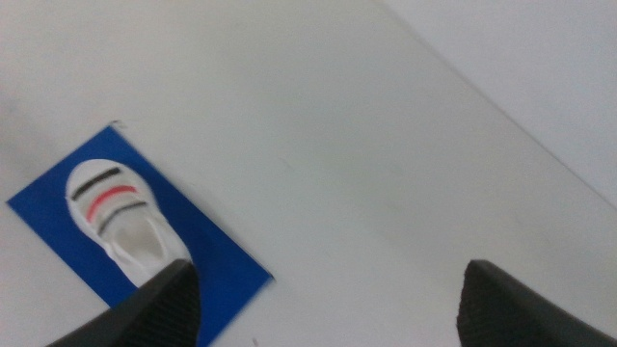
Prompt: Tell me which of point (527, 203) and the shoe near (119, 217) sits nearer to the lens.
Response: shoe near (119, 217)

Prompt: Estimate the camera's range to the mat near (208, 253). Measure in mm. Leave out the unit.
Response: 365

Prompt: How far do you reckon the mat near (208, 253) is from point (101, 170)? Measure in mm. Leave out the unit.
Response: 109

Prompt: distance camera point (111, 125)
Measure in mm. Leave out the unit.
Response: 398

Prompt: farther from camera: point (201, 26) or point (286, 291)?
Response: point (201, 26)

Prompt: If you measured straight from the shoe near (119, 217) to point (254, 292) with a ruler, what would you get? Measure in mm. Leave out the unit.
Response: 121

Prompt: Estimate how far from the lens point (101, 170) is. Measure in mm. Leave out the unit.
Response: 353

Prompt: Distance of point (201, 26) relative to point (65, 331)? Measure in mm. Leave out the unit.
Response: 308

